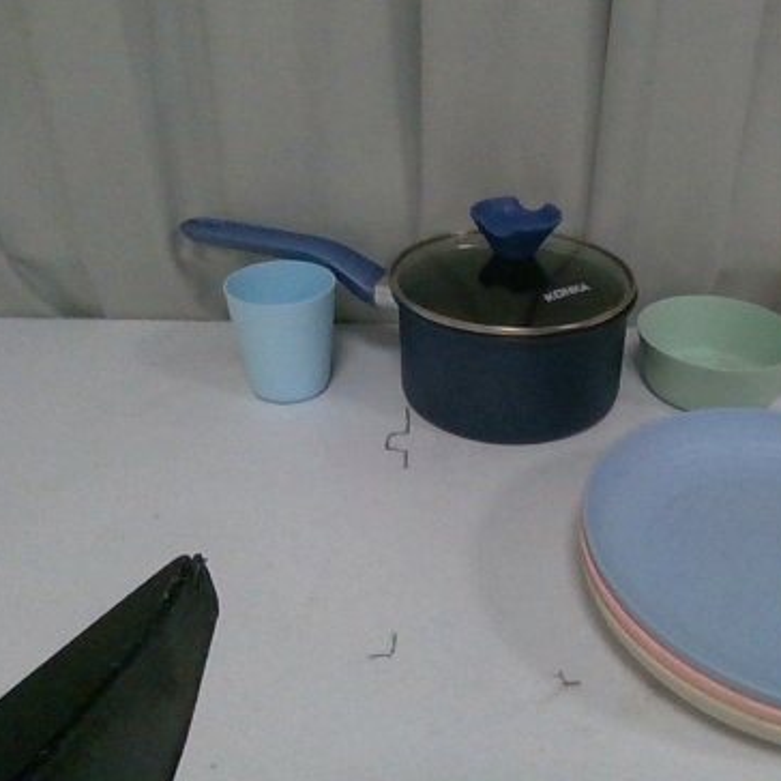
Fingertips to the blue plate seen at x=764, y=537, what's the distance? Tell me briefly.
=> Straight-line range from the fingertips to the blue plate seen at x=764, y=537: 41.4 cm.
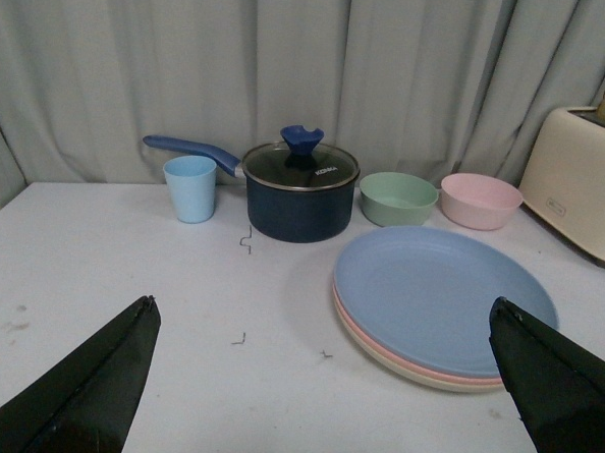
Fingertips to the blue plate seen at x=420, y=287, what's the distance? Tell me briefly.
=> Straight-line range from the fingertips to the blue plate seen at x=420, y=287: 41.3 cm.
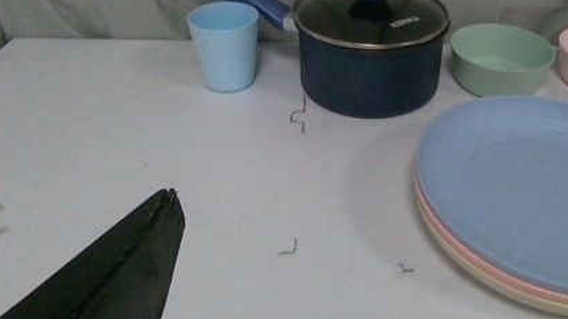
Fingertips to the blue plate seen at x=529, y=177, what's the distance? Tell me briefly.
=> Straight-line range from the fingertips to the blue plate seen at x=529, y=177: 41.3 cm.
